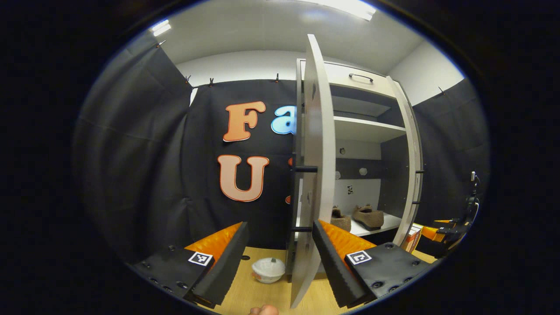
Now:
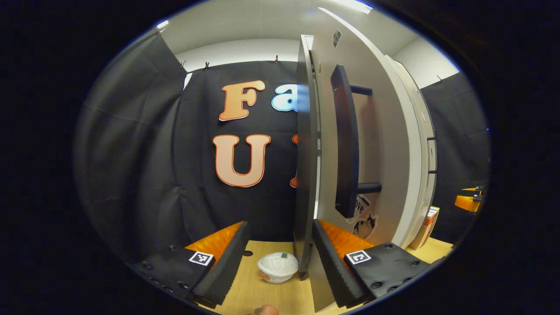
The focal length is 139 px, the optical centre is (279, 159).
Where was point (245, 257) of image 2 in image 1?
[243, 260]
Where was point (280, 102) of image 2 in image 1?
[279, 124]
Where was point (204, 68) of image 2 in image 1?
[208, 84]
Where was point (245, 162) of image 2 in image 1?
[246, 180]
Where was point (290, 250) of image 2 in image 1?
[282, 256]
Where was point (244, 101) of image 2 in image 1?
[246, 123]
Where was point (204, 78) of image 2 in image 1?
[208, 95]
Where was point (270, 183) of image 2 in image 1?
[267, 199]
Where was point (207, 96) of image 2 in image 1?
[212, 115]
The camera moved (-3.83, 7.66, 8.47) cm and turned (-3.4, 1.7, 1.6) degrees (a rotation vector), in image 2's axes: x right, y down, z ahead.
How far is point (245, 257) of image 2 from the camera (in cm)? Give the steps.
Same point in image 1: (243, 260)
Lens distortion: too large to triangulate
Estimated depth ≈ 53.2 cm
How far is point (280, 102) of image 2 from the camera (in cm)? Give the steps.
Same point in image 1: (279, 124)
Lens distortion: too large to triangulate
Estimated depth ≈ 71.2 cm
